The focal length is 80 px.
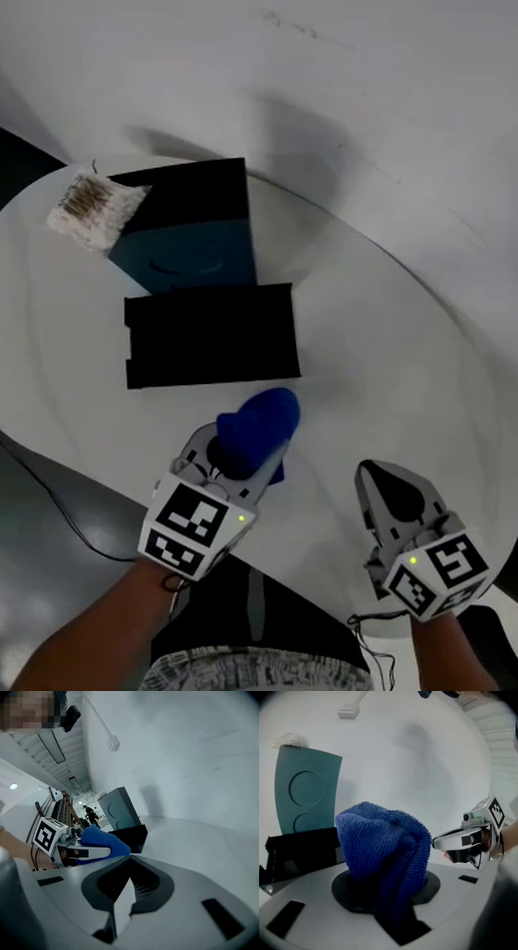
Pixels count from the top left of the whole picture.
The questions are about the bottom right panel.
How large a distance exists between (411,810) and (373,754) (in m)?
0.35

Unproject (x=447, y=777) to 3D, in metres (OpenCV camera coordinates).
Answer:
(0.396, -0.280, 0.403)

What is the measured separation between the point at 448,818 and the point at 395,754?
571mm

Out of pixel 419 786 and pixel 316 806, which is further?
pixel 419 786

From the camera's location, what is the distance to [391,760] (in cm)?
31.1

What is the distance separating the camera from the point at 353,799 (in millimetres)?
338

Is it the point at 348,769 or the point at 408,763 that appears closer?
the point at 348,769

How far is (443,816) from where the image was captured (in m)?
0.51

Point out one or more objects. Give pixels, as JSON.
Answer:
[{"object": "cloth", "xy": [383, 848]}]

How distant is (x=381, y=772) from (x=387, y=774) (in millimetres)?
31

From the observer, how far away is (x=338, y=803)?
12.79 inches

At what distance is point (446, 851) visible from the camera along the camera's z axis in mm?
156

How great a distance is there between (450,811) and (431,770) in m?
0.34

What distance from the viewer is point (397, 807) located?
1.333 feet

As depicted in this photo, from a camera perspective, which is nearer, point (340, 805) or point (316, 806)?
point (316, 806)

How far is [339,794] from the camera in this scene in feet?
1.02

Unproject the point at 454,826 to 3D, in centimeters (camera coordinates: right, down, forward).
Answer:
(58.3, 5.7, 57.2)

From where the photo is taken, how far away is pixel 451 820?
1.778 feet
